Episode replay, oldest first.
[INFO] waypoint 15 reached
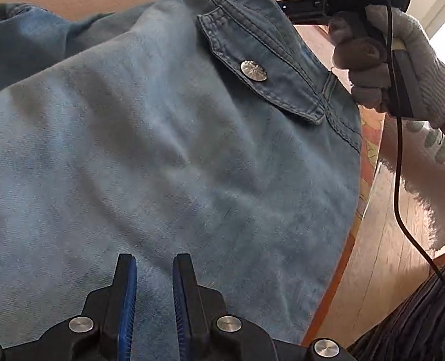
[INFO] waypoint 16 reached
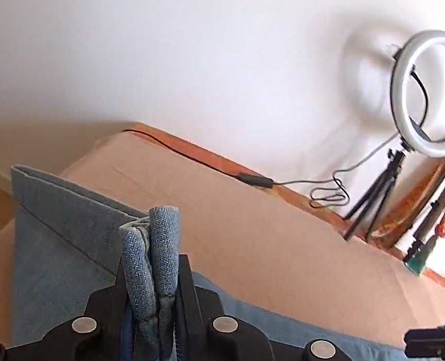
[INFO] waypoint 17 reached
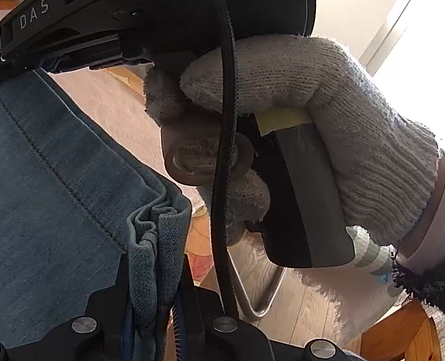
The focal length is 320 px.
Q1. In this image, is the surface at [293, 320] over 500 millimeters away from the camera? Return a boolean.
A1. true

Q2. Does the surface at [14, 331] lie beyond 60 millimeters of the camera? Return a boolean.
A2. true

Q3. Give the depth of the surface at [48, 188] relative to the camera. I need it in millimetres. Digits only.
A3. 153

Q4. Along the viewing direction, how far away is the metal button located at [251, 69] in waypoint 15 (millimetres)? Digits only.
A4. 235

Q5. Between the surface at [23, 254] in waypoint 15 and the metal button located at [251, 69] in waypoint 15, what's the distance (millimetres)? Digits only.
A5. 201

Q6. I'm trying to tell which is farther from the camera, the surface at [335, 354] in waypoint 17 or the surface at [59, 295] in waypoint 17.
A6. surface at [59, 295] in waypoint 17

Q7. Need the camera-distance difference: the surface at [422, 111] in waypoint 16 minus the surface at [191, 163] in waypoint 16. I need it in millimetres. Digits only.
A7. 89

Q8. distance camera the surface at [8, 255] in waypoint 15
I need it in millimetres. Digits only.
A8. 113

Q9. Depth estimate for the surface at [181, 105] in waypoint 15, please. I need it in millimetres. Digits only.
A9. 193

